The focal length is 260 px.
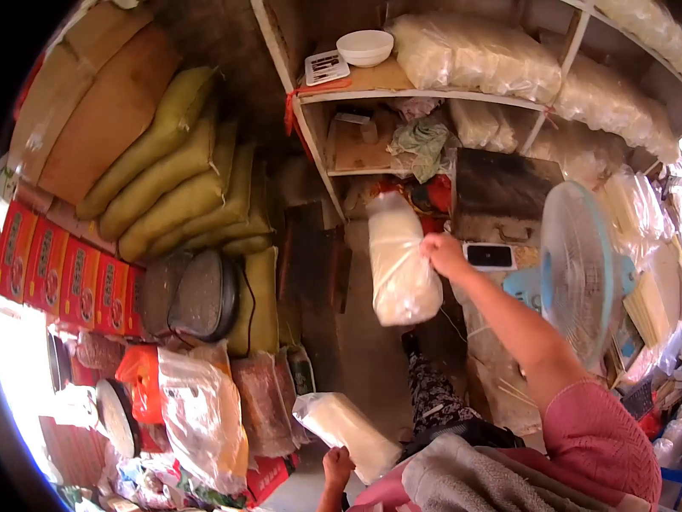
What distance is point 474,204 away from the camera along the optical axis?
0.651 metres

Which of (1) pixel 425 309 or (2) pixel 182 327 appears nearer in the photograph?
(1) pixel 425 309

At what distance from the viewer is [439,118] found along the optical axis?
949 millimetres

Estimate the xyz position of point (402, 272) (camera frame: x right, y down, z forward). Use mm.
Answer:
(115, 31, 487)

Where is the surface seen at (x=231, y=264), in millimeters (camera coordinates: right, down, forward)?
(-409, 29, 920)

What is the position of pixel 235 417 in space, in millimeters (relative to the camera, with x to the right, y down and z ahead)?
(-340, 478, 643)

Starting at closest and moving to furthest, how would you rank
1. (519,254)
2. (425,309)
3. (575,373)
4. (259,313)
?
(575,373), (425,309), (519,254), (259,313)

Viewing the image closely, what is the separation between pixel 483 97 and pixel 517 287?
60.1 cm

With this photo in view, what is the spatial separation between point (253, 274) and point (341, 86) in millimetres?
739

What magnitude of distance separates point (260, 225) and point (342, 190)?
534 mm

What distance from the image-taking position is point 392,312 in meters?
0.520

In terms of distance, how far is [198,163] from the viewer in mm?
672

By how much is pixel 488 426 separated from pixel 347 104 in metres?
1.315

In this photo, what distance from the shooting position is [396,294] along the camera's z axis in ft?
1.603

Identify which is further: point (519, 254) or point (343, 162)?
point (343, 162)

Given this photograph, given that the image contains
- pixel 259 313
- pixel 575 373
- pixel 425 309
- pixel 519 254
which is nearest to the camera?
pixel 575 373

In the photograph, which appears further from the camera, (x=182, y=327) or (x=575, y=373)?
(x=182, y=327)

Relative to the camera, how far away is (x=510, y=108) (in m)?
0.746

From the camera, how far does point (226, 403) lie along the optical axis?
2.148ft

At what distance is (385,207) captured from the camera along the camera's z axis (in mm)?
648

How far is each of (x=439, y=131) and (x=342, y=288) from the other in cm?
83.1

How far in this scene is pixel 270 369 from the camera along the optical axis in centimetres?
87.5

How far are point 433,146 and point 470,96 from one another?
337mm
